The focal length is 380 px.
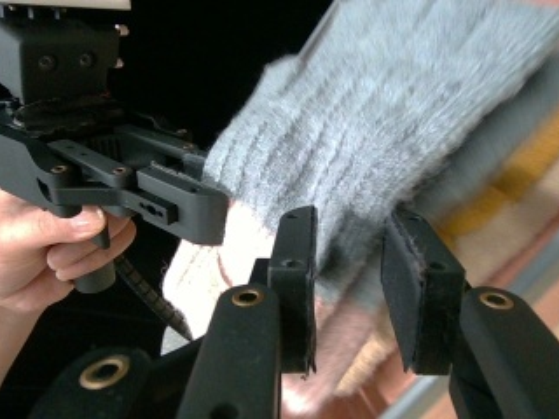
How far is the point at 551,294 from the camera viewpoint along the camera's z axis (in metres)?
0.12

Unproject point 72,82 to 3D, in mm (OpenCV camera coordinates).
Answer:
(-108, -67, 208)

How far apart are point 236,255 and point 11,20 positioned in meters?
0.15

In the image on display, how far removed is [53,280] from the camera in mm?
246

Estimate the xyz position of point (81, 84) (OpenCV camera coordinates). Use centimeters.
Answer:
(-10.6, -6.7, 21.3)

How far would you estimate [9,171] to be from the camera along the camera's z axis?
0.18 m

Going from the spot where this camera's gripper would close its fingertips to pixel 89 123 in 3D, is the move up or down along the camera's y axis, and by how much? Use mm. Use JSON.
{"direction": "up", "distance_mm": 51}

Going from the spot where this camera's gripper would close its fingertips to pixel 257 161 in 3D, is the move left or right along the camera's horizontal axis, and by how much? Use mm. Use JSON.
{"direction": "left", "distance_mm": 27}

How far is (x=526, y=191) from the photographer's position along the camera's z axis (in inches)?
6.43

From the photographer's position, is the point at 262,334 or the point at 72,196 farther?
the point at 72,196

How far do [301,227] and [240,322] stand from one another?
33mm

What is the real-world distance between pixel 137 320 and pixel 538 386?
54.81 inches

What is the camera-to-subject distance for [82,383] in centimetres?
5.7

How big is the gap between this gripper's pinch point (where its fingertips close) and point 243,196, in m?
0.05

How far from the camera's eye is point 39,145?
0.17 meters

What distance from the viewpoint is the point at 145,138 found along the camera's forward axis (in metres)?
0.20

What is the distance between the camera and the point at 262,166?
14.6 centimetres

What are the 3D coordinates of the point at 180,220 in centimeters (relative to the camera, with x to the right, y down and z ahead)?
(-4.0, 0.5, 16.0)

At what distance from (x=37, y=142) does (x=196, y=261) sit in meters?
0.09

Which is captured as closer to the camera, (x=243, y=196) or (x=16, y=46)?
(x=243, y=196)

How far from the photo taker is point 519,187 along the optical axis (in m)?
0.17

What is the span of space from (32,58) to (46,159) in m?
0.05

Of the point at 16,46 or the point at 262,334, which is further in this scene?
the point at 16,46

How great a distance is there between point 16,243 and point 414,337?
0.21 m

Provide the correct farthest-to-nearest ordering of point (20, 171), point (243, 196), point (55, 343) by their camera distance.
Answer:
point (55, 343), point (20, 171), point (243, 196)

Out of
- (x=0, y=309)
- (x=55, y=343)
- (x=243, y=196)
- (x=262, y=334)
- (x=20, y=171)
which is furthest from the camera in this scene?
(x=55, y=343)

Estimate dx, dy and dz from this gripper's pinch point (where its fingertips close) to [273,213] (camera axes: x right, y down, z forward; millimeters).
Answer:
(-21, -5, 33)
